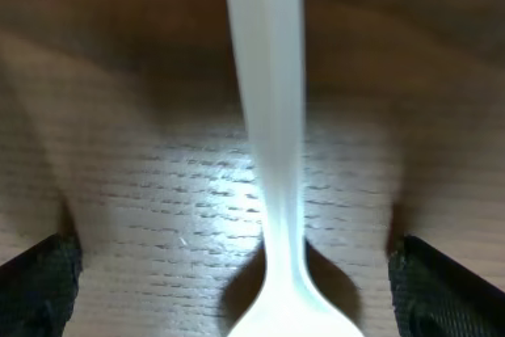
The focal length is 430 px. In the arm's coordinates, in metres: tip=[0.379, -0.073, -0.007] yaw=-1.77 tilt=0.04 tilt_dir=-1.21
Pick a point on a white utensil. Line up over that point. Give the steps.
White utensil: at (291, 316)
Spot straight below the gripper: (224, 247)
Offset right in the picture ~ 0.015 m
Offset up in the picture ~ -0.014 m
Picture right, in the arm's axes = (cos(yaw), sin(yaw)) = (cos(-1.77), sin(-1.77)) = (-0.198, -0.980)
Picture up, in the arm's axes = (-sin(yaw), cos(yaw)) = (0.980, -0.198)
Move = offset right * picture right + offset up * picture up = 0.015 * (-0.198, -0.980) + (-0.014) * (0.980, -0.198) = (-0.017, -0.012) m
Target = tip + move = (0.379, -0.073) + (-0.017, -0.012) = (0.362, -0.085) m
Length of the move = sqrt((-0.017)**2 + (-0.012)**2) = 0.021 m
Lined up to begin with (within 0.02 m)? 0.021 >= 0.02, so no
